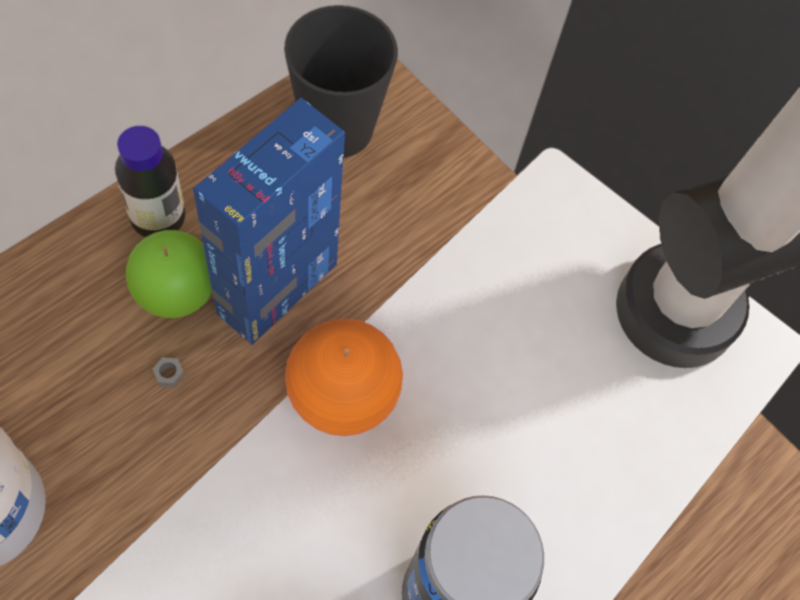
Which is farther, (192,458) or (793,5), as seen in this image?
(793,5)

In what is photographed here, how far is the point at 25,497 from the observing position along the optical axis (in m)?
0.651

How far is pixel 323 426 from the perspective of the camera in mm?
694

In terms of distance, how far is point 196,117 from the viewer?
1768mm

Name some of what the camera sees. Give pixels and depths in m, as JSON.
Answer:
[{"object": "nut", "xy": [167, 364], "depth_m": 0.744}, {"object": "box", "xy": [272, 219], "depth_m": 0.635}]

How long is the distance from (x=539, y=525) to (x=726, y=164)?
0.611 metres

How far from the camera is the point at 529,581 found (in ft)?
1.853

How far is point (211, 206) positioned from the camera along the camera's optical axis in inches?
23.92

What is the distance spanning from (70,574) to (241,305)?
21.3cm

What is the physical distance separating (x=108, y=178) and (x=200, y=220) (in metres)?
1.131

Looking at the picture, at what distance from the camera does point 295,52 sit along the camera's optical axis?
2.571ft

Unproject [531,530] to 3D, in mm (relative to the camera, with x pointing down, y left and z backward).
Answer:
(131, -75, -577)

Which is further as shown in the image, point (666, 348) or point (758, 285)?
point (758, 285)

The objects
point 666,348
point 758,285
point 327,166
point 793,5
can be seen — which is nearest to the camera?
point 327,166

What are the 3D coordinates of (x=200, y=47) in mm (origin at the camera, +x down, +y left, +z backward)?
(-457, 361, -1834)

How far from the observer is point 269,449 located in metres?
0.729

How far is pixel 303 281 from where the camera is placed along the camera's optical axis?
76.0 cm

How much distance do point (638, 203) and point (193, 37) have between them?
0.921 meters
